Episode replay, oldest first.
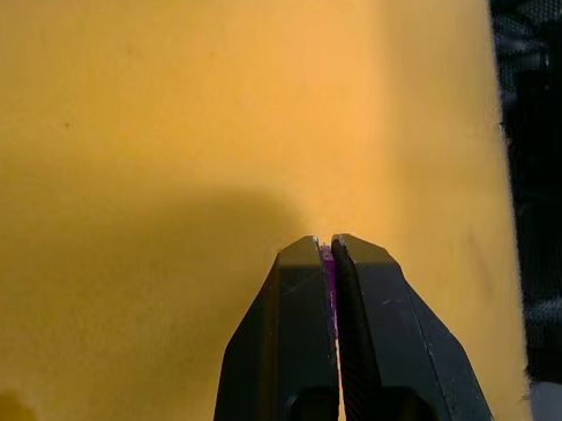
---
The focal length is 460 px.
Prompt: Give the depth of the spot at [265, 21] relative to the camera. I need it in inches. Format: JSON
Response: {"result_in": 4.3}

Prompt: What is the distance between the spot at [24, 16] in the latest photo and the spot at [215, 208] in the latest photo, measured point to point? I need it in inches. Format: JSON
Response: {"result_in": 1.8}

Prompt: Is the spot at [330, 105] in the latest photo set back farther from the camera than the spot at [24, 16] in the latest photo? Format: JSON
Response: {"result": true}

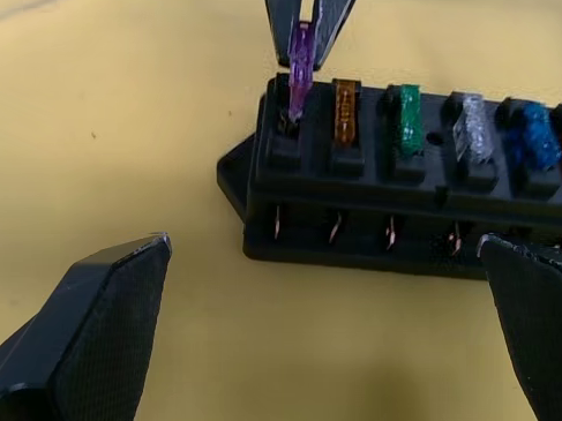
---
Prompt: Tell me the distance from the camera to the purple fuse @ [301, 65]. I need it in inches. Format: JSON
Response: {"result_in": 4.0}

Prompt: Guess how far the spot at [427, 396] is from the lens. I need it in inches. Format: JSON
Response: {"result_in": 4.1}

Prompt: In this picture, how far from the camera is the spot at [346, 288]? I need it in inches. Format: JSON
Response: {"result_in": 4.8}

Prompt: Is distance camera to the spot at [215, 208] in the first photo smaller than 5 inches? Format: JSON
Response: {"result": true}

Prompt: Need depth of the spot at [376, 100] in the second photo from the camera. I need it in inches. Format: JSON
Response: {"result_in": 4.9}

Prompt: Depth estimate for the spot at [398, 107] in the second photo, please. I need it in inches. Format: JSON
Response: {"result_in": 4.6}

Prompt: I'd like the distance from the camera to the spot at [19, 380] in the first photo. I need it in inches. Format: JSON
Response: {"result_in": 2.6}

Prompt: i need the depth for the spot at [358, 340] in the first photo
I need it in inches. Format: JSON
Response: {"result_in": 2.7}

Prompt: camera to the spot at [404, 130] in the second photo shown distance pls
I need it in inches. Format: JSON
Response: {"result_in": 4.3}

